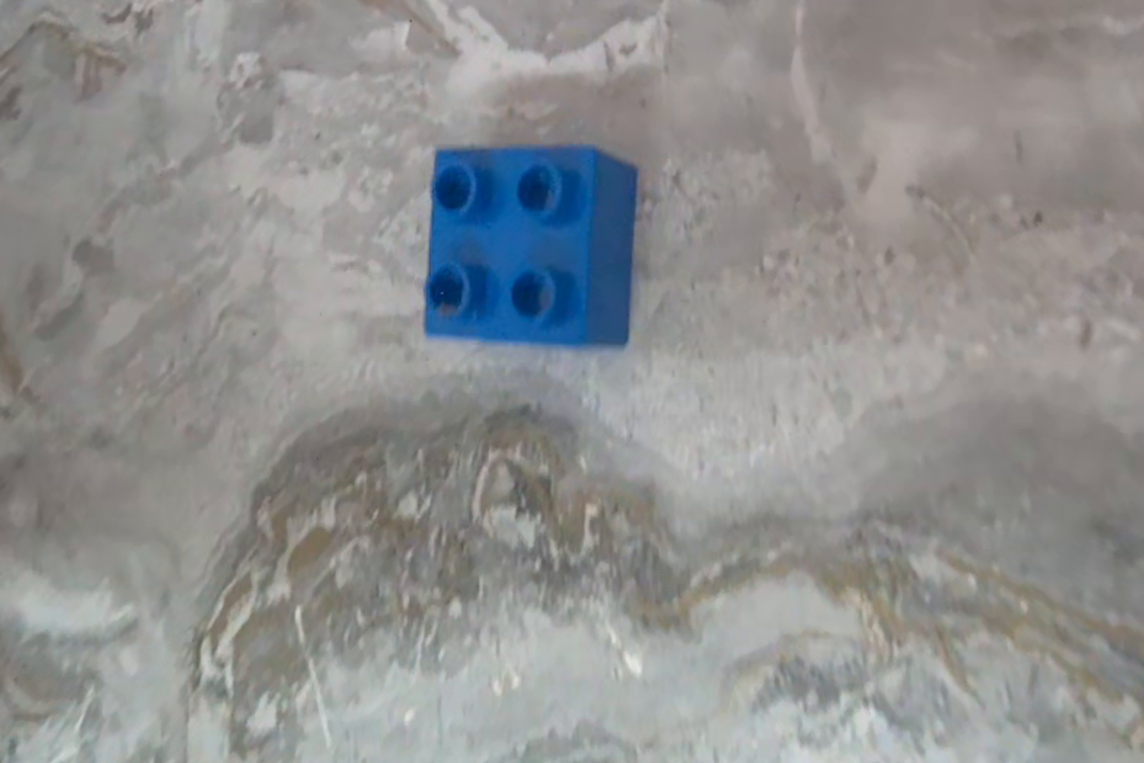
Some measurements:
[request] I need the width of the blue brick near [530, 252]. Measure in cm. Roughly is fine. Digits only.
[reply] 4
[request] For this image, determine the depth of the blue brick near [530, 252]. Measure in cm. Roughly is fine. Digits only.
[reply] 17
